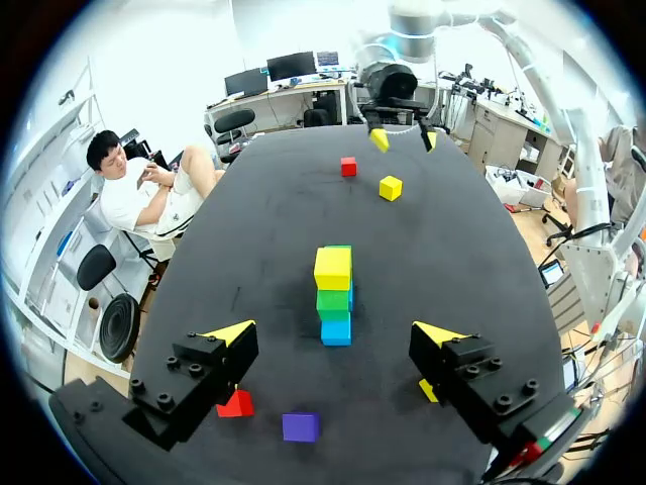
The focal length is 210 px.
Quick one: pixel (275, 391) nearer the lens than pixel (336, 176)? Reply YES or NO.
YES
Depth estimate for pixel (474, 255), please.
About 28.2 cm
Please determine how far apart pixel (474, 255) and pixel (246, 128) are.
About 323.6 cm
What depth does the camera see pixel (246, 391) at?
About 19.1 cm
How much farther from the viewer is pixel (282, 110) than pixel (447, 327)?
About 216.7 cm
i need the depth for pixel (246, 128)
About 257.6 cm
